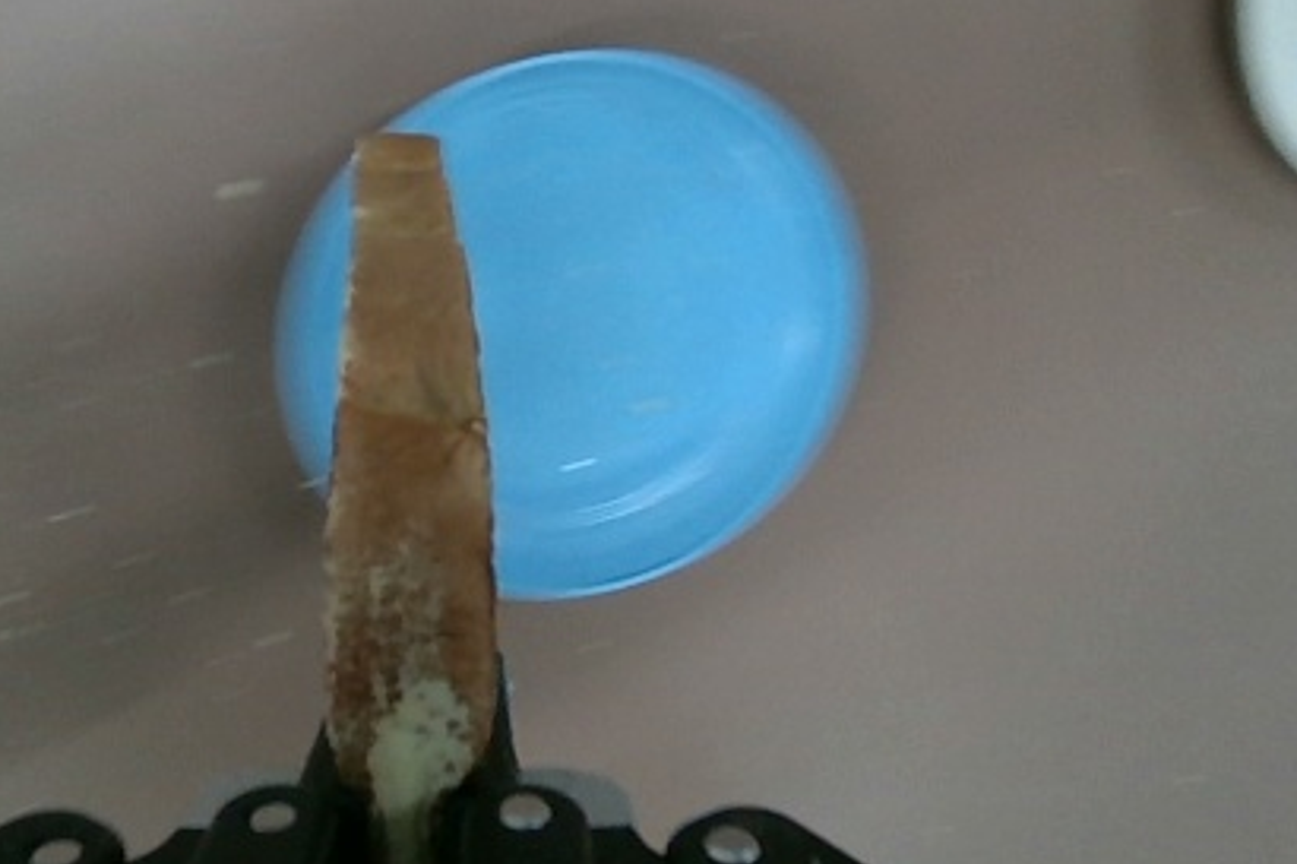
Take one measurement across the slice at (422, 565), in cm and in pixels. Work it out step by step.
Physical size ≈ 1.7 cm
Endpoints: (327, 567), (492, 565)
Size in the image = √((492 − 327)² + (567 − 565)²) = 165 px
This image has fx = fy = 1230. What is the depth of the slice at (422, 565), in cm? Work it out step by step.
Distance = focal length × physical size / size in the image = 1230 × 1.7 / 165 = 12.7 cm
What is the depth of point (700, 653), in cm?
49.8
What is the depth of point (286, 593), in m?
0.455
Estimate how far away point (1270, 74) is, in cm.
45.4
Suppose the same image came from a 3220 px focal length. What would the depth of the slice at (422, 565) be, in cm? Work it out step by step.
Distance = focal length × physical size / size in the image = 3220 × 1.7 / 165 = 33.2 cm
